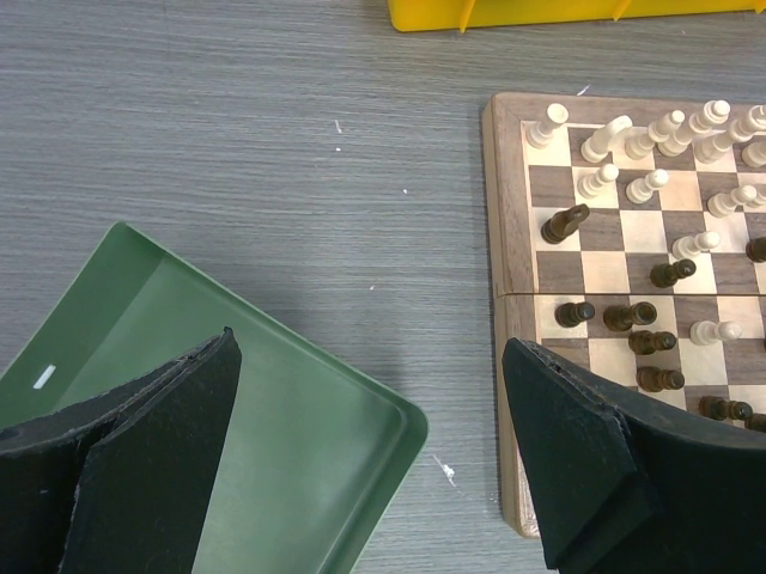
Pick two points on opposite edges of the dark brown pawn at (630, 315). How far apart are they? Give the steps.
Actual span ≈ 3.2 cm
Edge pixels: (603, 320), (657, 312)
Apparent span = √((657 - 603)² + (320 - 312)²) = 55 px
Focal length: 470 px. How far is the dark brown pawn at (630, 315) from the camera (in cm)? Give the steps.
Depth = focal length × actual span / apparent span = 470 × 3.2 / 55 = 27.3 cm
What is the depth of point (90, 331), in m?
0.270
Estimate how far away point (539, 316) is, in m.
0.292
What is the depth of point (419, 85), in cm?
34.5
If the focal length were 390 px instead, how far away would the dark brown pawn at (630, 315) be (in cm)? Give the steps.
Depth = focal length × actual span / apparent span = 390 × 3.2 / 55 = 22.7 cm
